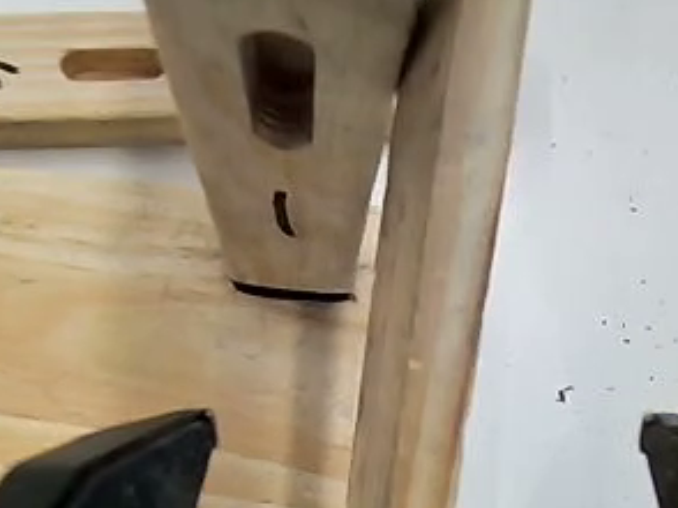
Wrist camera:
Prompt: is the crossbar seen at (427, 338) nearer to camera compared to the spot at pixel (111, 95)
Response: Yep

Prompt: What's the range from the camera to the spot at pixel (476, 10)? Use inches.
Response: 3.0 inches

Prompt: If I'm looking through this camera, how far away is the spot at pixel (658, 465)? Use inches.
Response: 3.3 inches

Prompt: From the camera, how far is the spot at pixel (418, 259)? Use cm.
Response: 8.2 centimeters

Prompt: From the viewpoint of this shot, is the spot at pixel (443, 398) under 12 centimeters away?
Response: Yep

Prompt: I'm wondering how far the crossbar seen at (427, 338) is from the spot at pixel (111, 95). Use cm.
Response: 16.5 centimeters

